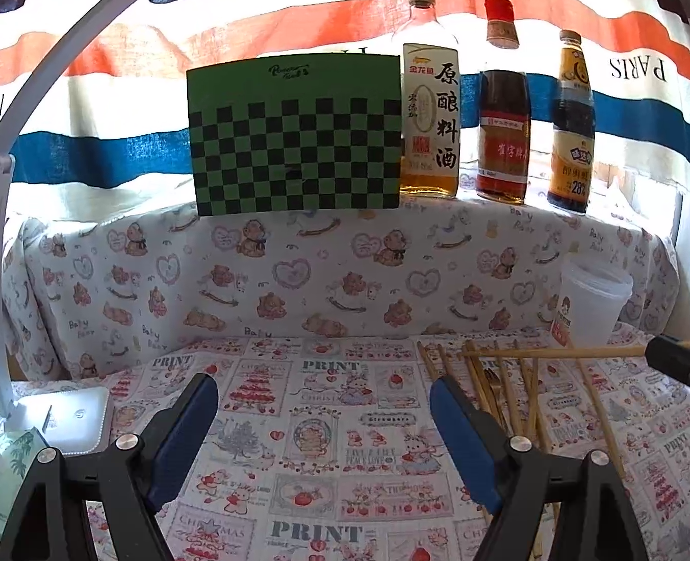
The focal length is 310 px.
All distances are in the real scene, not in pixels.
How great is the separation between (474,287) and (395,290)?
0.288 feet

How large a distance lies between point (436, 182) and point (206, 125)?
222 mm

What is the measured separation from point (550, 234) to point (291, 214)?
28.0 cm

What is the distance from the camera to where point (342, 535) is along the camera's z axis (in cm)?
13.7

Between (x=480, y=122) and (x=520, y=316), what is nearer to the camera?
(x=480, y=122)

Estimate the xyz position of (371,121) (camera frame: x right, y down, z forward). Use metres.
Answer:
(0.022, -0.124, 0.222)

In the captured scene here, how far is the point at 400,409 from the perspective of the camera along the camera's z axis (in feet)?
0.780

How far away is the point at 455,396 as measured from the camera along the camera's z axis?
0.091m

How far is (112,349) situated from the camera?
32.5 cm

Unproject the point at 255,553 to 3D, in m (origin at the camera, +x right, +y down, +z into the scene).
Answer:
(-0.047, 0.153, 0.120)

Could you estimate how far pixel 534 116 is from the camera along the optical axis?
11.79 inches

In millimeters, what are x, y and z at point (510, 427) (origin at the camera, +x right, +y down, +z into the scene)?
(137, 116, 210)

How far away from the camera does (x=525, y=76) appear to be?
0.256 metres

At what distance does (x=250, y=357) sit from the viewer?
11.61 inches

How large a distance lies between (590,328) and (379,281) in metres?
0.239

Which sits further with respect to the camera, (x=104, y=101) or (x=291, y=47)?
(x=291, y=47)

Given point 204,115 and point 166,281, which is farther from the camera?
point 166,281

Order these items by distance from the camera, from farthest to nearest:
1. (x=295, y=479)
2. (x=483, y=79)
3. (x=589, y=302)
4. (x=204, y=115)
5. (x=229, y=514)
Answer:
1. (x=483, y=79)
2. (x=589, y=302)
3. (x=204, y=115)
4. (x=295, y=479)
5. (x=229, y=514)

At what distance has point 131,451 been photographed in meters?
0.055

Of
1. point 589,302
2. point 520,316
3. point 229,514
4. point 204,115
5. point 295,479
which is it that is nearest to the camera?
point 229,514

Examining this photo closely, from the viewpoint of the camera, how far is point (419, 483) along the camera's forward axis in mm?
171

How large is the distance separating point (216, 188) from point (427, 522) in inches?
11.33

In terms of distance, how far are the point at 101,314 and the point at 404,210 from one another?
0.371m
